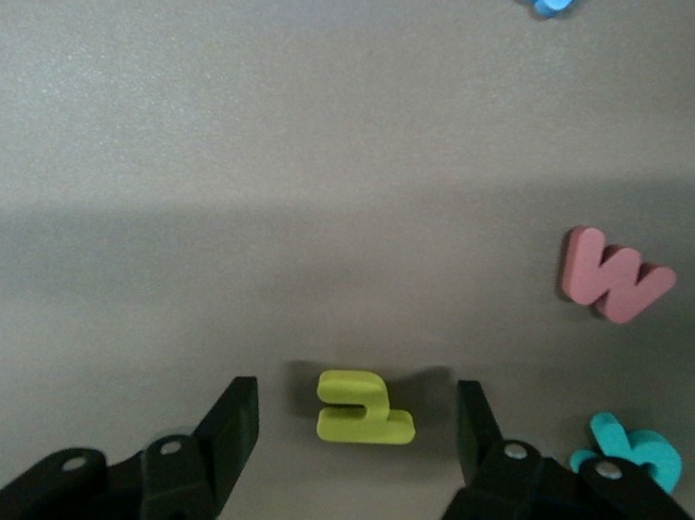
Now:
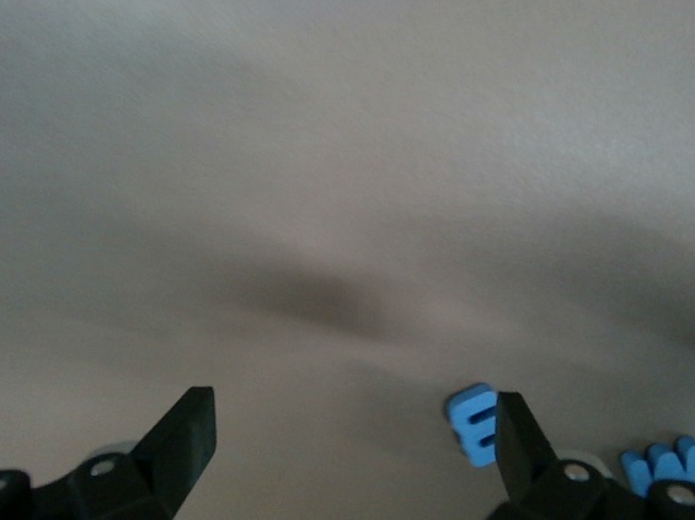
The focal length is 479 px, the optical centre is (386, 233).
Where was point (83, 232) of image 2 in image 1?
out of view
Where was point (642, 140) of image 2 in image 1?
out of view
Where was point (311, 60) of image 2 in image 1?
out of view
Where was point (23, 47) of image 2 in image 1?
out of view
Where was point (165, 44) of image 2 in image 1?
out of view
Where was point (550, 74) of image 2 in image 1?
out of view
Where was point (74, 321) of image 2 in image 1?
out of view
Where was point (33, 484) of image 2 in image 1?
on the gripper
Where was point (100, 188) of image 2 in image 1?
out of view
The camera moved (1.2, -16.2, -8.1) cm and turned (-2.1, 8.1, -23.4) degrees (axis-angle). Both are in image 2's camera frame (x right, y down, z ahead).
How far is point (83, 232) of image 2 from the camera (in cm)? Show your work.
In image 1: out of view, so can't triangulate
Depth ~ 19.9 cm
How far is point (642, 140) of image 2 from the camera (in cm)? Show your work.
In image 1: out of view, so can't triangulate
Depth ~ 20.6 cm
